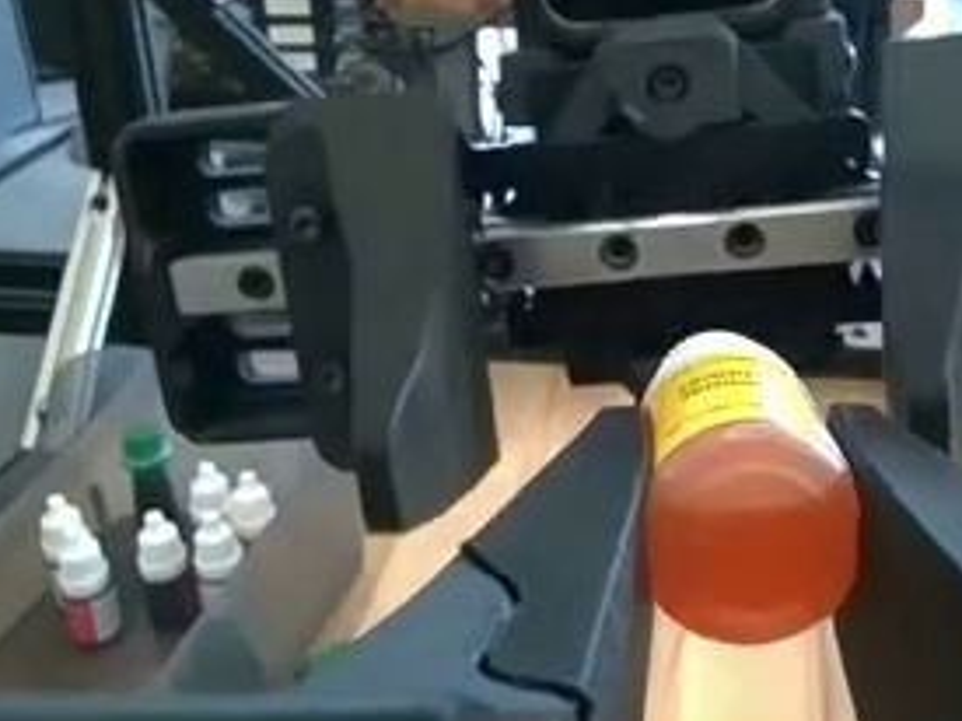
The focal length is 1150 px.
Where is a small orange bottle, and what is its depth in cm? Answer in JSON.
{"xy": [743, 509], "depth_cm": 8.9}
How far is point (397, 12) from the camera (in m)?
1.661
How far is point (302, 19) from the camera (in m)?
1.764
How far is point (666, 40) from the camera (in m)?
0.183
